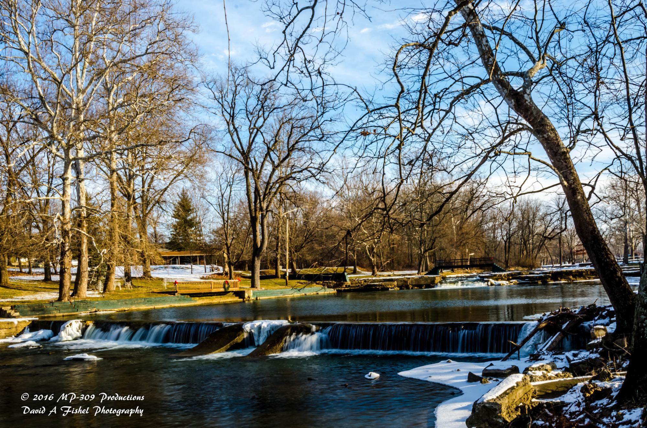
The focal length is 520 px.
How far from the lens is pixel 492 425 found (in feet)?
19.1

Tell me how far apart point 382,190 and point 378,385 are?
5.50m

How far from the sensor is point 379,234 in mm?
6207

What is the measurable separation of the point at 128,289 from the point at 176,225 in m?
28.6

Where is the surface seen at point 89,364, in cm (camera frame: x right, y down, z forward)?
(-569, 368, 1262)

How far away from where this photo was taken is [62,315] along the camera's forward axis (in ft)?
68.6

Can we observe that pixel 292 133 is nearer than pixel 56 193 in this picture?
No

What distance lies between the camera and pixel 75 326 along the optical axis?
1797 cm

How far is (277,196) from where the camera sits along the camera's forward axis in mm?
41344

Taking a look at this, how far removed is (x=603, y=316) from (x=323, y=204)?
26.9 metres

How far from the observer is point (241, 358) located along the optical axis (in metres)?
13.1

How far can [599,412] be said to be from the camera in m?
4.98

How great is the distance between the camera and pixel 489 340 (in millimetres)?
12648

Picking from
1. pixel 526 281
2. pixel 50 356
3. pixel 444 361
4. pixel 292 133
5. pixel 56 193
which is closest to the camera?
pixel 444 361

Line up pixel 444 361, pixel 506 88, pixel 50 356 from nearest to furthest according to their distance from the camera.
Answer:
pixel 506 88 < pixel 444 361 < pixel 50 356

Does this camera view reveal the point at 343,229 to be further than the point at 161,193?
No

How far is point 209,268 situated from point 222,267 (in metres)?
5.24

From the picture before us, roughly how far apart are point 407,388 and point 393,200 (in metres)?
4.82

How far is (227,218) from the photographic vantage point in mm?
45719

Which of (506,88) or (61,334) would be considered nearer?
(506,88)

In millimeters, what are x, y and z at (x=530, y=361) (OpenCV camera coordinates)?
(3500, 2496, 8773)

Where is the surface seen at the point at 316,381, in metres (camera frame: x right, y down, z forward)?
(-0.14, 3.28, 10.12)

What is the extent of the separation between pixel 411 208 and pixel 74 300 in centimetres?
2008
